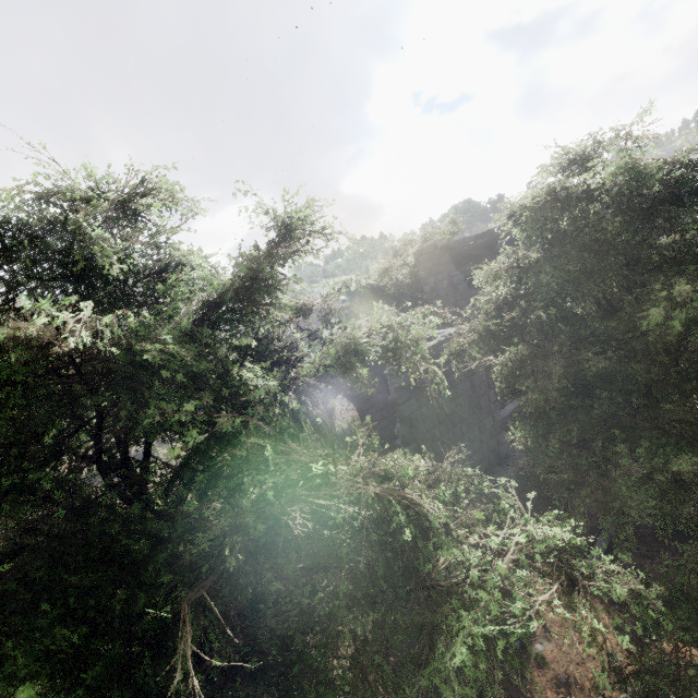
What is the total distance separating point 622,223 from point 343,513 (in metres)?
5.50

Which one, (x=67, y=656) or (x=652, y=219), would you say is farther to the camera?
(x=652, y=219)

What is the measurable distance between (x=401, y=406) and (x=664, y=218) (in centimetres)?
719

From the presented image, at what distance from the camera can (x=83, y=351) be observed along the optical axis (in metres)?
2.83

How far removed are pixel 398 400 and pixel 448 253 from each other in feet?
36.2

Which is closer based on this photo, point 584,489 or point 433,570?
point 433,570

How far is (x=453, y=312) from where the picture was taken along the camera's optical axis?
19.0m

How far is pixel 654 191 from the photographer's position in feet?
16.2

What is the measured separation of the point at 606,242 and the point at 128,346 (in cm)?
679

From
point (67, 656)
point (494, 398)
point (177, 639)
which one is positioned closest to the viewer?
point (177, 639)

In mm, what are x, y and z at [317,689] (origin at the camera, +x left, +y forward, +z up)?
(291, 3264, -3187)

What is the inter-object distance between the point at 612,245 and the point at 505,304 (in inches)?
102

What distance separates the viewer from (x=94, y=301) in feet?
12.4

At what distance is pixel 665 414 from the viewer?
487cm

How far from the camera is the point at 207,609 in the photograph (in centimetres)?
240

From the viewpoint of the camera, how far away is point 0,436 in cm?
270

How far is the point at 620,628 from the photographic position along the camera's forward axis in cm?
652

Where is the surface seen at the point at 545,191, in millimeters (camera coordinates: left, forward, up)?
(-3565, 6320, 2854)

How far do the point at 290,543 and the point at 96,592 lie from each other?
5.04ft

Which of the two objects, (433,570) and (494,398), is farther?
(494,398)

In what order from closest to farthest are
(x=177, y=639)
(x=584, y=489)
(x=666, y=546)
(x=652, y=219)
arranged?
1. (x=177, y=639)
2. (x=584, y=489)
3. (x=652, y=219)
4. (x=666, y=546)

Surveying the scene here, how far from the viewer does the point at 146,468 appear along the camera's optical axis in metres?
5.11

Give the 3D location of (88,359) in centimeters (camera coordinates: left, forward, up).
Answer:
(221, 296, -9)
